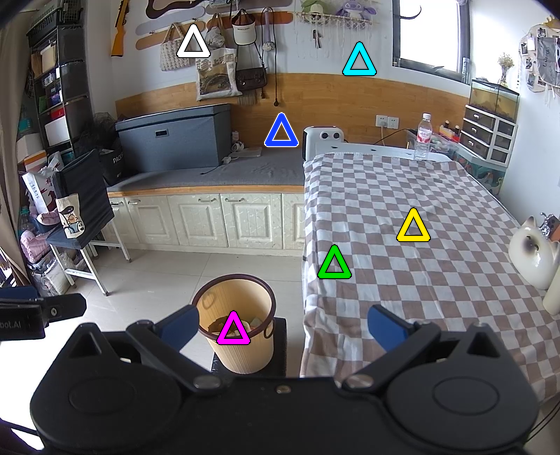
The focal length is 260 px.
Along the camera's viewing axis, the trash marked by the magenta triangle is eighty-two centimetres out.
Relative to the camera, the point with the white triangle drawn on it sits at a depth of one hundred thirty centimetres.
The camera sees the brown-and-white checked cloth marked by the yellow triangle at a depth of fifty-eight centimetres.
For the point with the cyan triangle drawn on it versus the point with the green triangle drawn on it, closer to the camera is the point with the green triangle drawn on it.
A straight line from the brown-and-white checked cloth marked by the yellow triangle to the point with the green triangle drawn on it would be twenty-six centimetres long.
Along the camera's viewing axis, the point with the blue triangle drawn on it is one hundred sixty-eight centimetres out.
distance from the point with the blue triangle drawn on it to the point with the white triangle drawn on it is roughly ninety-three centimetres
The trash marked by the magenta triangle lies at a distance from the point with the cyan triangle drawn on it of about one hundred seventy centimetres.
